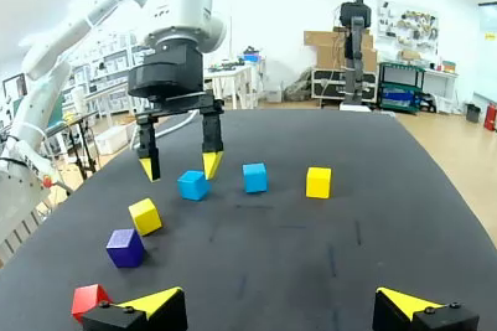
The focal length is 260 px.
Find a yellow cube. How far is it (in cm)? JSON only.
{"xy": [319, 180], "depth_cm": 33.9}
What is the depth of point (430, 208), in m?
0.321
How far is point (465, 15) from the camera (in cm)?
299.4
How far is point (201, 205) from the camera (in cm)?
33.7
